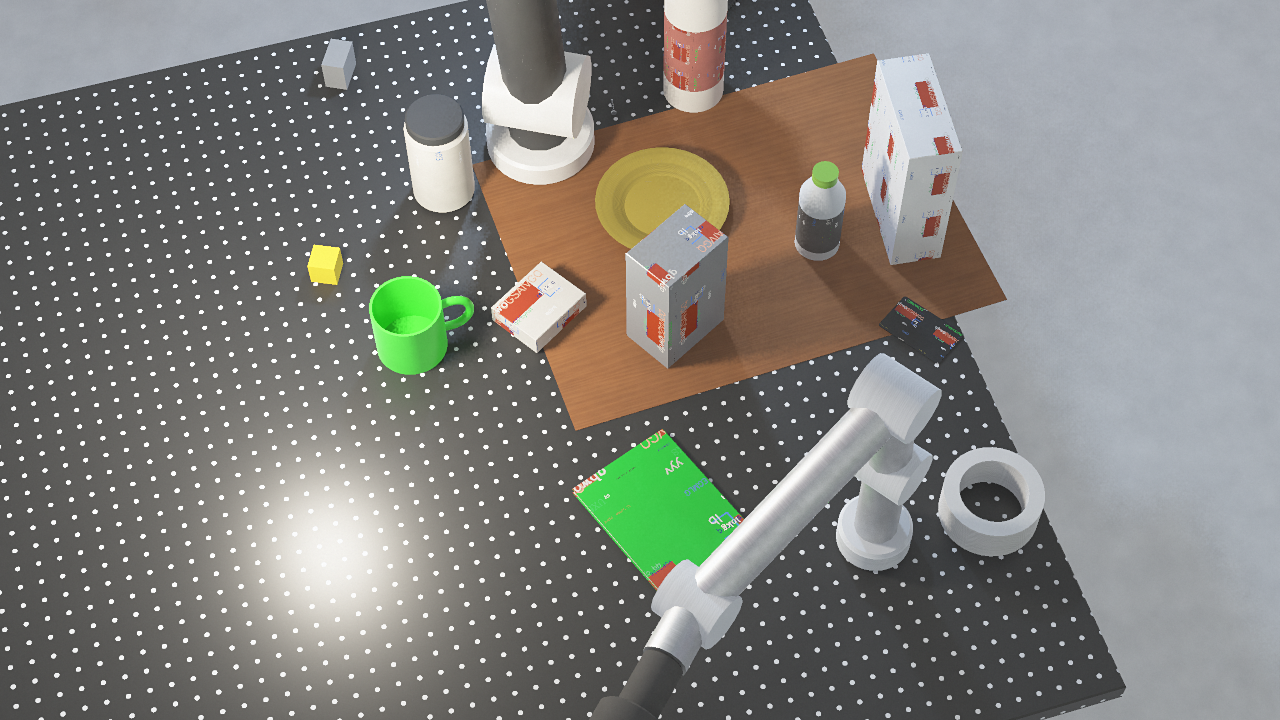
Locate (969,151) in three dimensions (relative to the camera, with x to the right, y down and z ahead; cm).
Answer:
(57.1, -36.1, 355.3)

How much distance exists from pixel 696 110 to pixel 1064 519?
100.4 cm

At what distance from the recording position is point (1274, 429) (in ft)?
10.671

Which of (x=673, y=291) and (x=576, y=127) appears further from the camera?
(x=576, y=127)

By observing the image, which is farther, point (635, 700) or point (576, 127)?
point (576, 127)

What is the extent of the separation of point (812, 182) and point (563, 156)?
32.3cm

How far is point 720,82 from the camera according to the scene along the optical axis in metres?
2.556

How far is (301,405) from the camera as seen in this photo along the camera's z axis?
92.43 inches

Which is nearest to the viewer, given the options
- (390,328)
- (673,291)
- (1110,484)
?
(673,291)

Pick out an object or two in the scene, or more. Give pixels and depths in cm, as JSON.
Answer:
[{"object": "card", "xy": [921, 329], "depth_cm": 239.9}, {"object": "box", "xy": [539, 307], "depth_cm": 238.5}]

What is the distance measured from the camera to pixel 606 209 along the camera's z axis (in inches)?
97.61

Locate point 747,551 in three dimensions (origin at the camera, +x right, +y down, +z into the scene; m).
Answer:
(0.105, 0.187, 1.998)

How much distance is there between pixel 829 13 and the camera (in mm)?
3723

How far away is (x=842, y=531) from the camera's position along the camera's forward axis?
87.44 inches

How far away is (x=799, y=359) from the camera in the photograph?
237.8 cm

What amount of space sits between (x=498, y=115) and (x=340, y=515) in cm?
51.8

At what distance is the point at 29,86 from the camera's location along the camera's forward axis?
3.635m

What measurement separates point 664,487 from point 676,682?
33.9 centimetres
